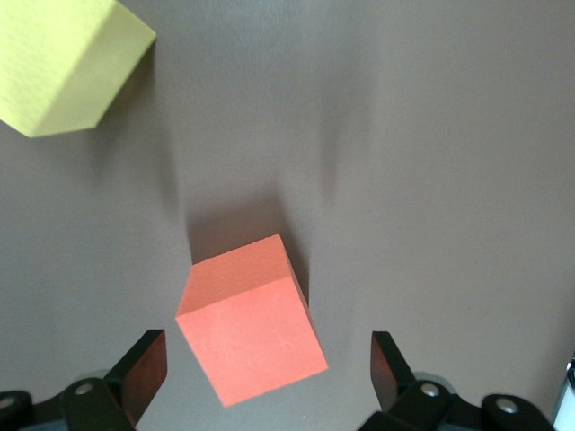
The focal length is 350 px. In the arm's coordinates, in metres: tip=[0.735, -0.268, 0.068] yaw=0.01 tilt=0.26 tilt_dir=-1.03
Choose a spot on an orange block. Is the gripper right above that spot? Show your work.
Orange block: pixel (253, 322)
Spot straight below the gripper: (266, 335)
Gap right in the picture ~ -0.006 m
Gap up in the picture ~ 0.008 m
Picture right, in the arm's axes = (cos(yaw), sin(yaw)) = (cos(0.01), sin(0.01)) = (1.000, 0.010)
Picture up, in the arm's axes = (-sin(yaw), cos(yaw)) = (-0.010, 1.000)
Move = gap right * picture right + gap up * picture up = -0.006 * (1.000, 0.010) + 0.008 * (-0.010, 1.000) = (-0.006, 0.008) m
New position = tip + move = (0.735, -0.268) + (-0.006, 0.008) = (0.729, -0.260) m
Distance to move = sqrt((-0.006)**2 + 0.008**2) = 0.010 m
Lined up (within 0.02 m)? 0.010 < 0.02, so yes
